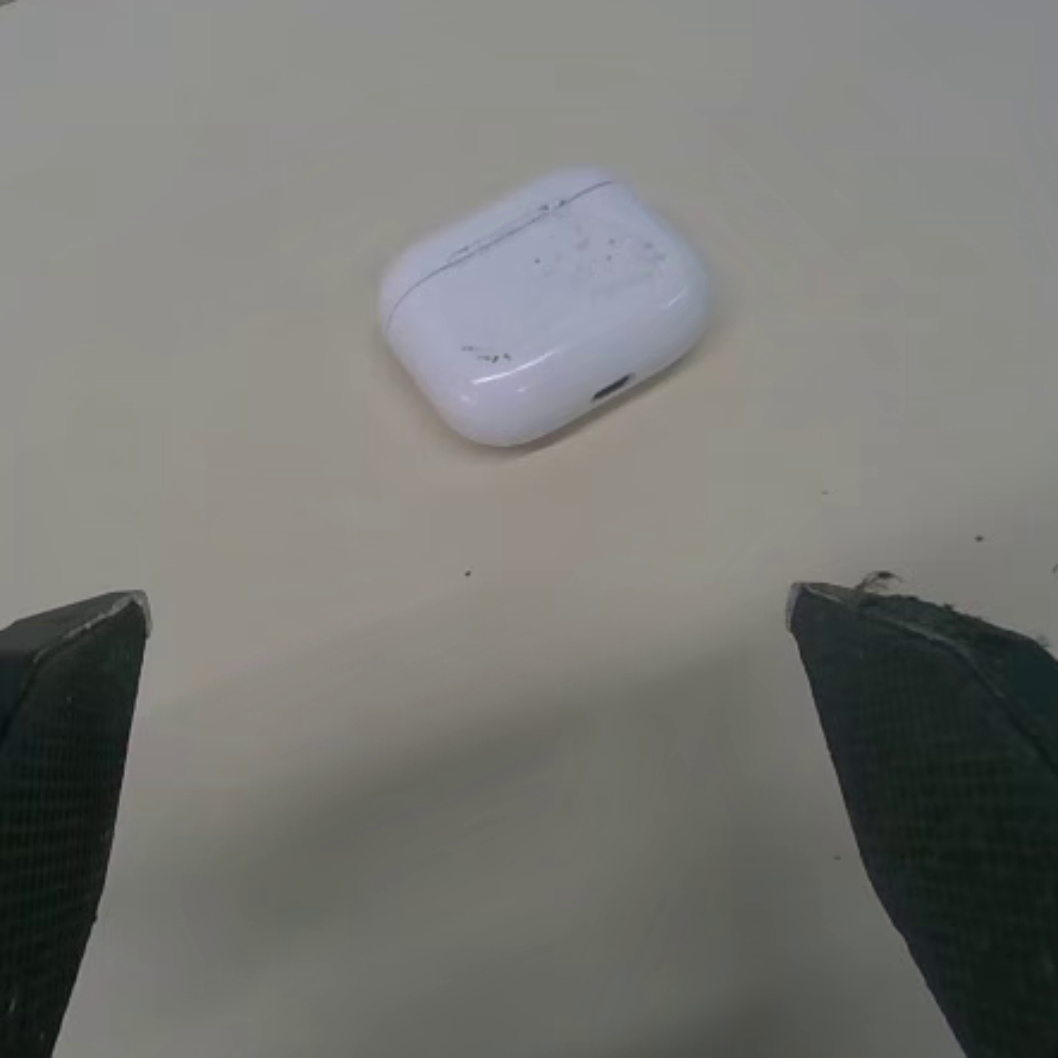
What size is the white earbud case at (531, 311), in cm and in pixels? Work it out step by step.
Actual size: about 5.0 cm
Edges: (412, 376), (677, 233)
Size in the image = sqrt((677 - 412)^2 + (376 - 233)^2) = 301 px
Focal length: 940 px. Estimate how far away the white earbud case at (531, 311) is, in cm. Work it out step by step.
Depth = focal length * actual size / size in the image = 940 * 5.0 / 301 = 15.6 cm
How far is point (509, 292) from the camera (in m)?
0.157
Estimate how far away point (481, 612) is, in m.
0.142
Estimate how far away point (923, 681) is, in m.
0.076
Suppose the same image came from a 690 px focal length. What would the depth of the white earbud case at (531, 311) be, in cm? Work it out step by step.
Depth = focal length * actual size / size in the image = 690 * 5.0 / 301 = 11.5 cm
